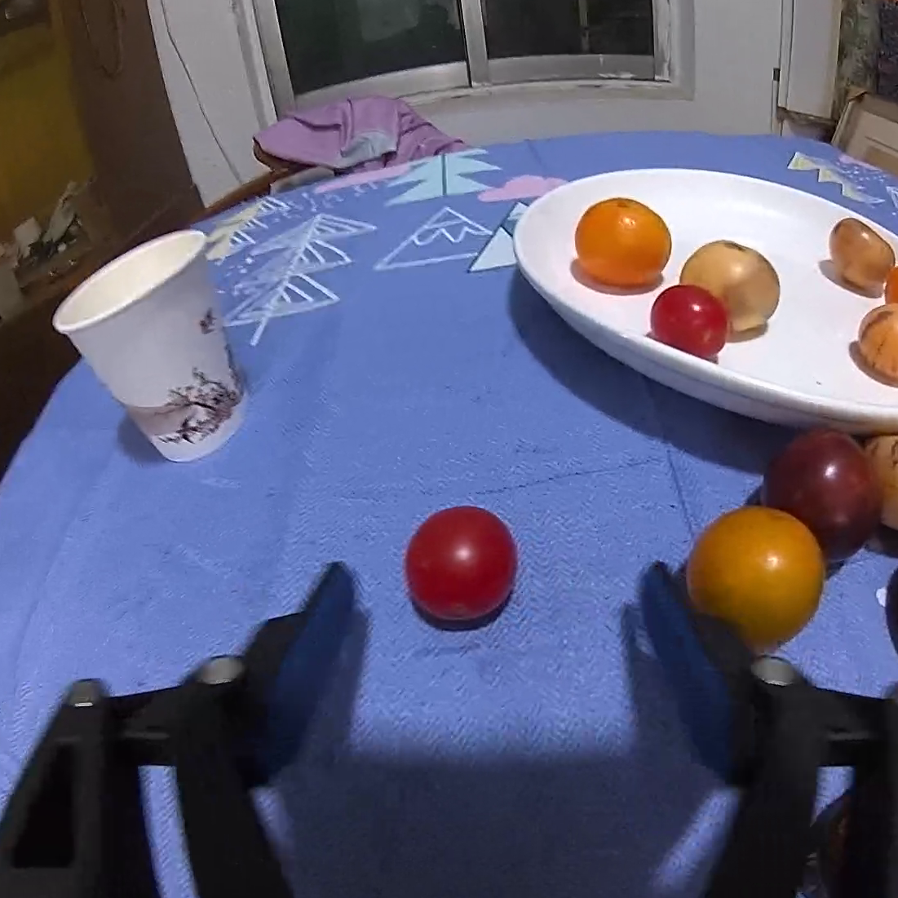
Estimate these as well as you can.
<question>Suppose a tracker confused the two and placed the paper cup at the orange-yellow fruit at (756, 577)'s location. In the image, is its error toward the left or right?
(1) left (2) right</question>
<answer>(2) right</answer>
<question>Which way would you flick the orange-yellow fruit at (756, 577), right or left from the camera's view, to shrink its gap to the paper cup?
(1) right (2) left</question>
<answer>(2) left</answer>
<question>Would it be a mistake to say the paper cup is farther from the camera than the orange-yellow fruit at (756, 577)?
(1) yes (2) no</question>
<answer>(2) no</answer>
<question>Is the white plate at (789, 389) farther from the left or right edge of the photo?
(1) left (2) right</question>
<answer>(1) left</answer>
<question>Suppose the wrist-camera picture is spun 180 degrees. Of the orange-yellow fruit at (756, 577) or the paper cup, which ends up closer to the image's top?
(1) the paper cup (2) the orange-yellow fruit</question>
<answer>(2) the orange-yellow fruit</answer>
